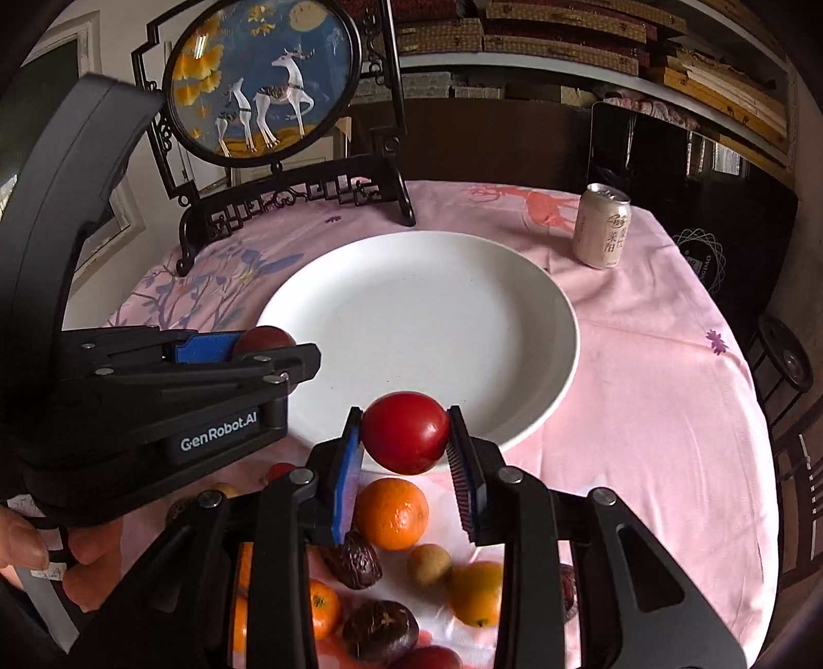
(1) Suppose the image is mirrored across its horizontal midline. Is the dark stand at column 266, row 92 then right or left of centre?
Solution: left
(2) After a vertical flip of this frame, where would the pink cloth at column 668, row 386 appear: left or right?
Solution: right
